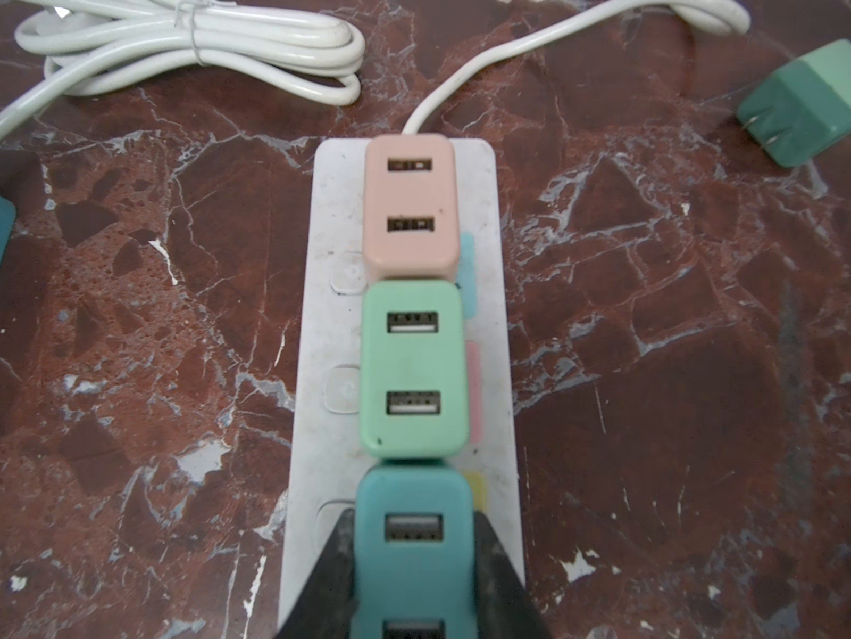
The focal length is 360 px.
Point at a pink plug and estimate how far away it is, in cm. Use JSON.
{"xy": [408, 204], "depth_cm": 9.7}
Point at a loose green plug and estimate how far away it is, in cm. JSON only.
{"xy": [818, 105], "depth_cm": 16.7}
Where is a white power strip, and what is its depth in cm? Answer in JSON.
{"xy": [309, 354], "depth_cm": 13.3}
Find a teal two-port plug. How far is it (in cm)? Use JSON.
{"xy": [413, 558], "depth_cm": 7.4}
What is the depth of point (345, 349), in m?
0.133
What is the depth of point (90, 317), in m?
0.168
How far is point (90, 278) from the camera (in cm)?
17.4
